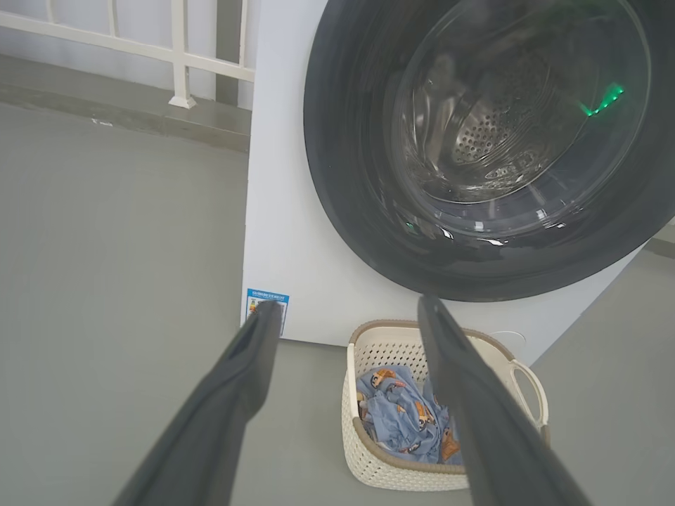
Out of the door at (359, 210) and the clothes at (399, 415), which is closer in?
Answer: The door.
Out of the white railing at (180, 55) and the basket at (373, 464), which is closer in?
Answer: The basket.
Out of point (66, 164) and point (514, 270), which is closer in?
Answer: Point (514, 270).
Out of point (234, 34) and point (561, 218), which is closer in?
Answer: Point (561, 218).
Out of point (409, 228) and point (18, 40), which is closer in?
Answer: Point (409, 228).
What is the Euclidean distance between the basket at (373, 464) and the clothes at (399, 415)?
Answer: Approx. 0.081 meters.
